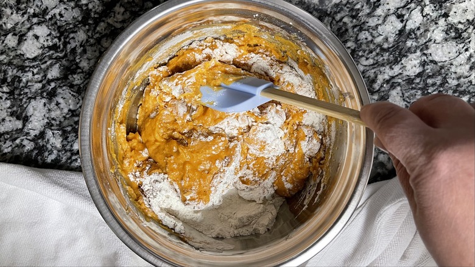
- So how far away from us is the blue spatula head in this picture? In centimetres, please. Number only.
= 55.6
